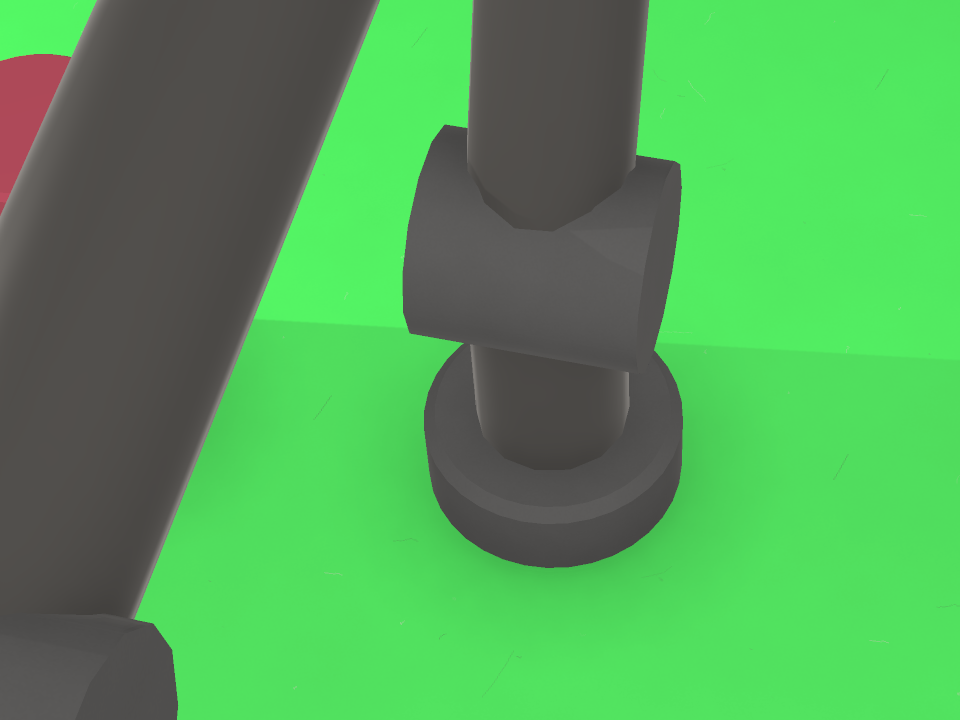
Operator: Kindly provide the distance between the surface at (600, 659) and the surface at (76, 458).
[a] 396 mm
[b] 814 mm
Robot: a
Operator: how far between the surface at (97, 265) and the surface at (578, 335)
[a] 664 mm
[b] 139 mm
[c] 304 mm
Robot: c
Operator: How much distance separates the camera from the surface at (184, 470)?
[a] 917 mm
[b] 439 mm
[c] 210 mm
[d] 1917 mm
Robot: b
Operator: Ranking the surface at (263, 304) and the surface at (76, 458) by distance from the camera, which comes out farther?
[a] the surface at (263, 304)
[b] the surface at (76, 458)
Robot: a
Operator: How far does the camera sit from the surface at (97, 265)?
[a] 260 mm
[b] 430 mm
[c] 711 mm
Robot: b
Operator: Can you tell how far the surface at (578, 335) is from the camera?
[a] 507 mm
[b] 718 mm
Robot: b
